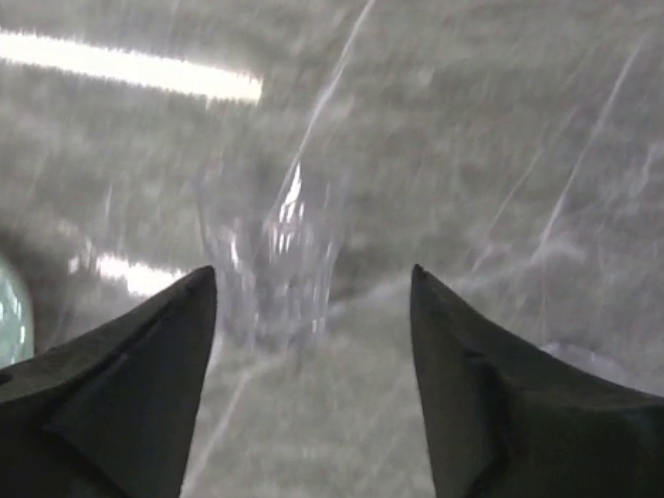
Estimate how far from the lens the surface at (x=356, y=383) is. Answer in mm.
280 mm.
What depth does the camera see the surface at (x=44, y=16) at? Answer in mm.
245 mm.
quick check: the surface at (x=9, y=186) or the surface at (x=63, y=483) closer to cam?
The surface at (x=63, y=483).
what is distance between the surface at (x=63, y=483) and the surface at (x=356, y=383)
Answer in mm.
220 mm.
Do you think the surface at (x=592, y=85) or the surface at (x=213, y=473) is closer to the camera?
The surface at (x=592, y=85).
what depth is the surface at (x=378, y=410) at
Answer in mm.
283 mm.
